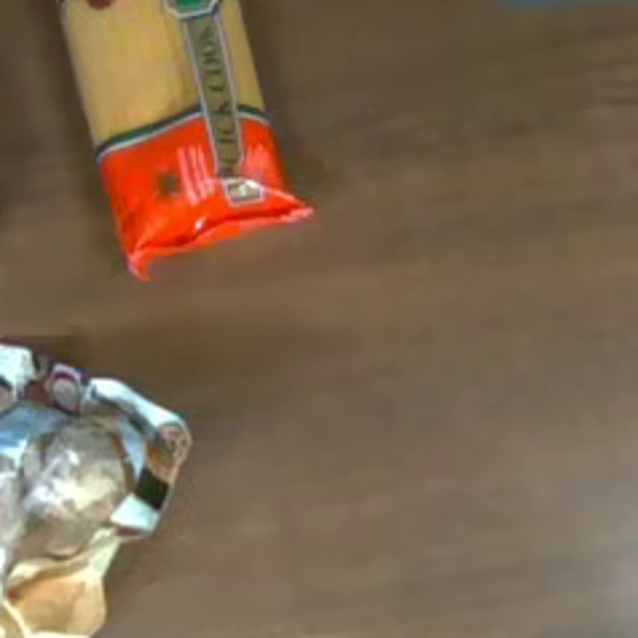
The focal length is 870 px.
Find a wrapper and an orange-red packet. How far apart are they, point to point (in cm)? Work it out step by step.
Wrapper: pixel (54, 489), depth ≈ 35.7 cm
Orange-red packet: pixel (156, 33), depth ≈ 39.5 cm
Difference across the image ≈ 20.7 cm
Depth difference = 39.5 - 35.7 = 3.8 cm
Total distance = √(difference across the image² + depth difference²) = √(20.7² + 3.8²) = 21.0 cm
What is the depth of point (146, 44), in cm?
39.4
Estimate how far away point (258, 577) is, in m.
0.417
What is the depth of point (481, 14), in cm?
43.9
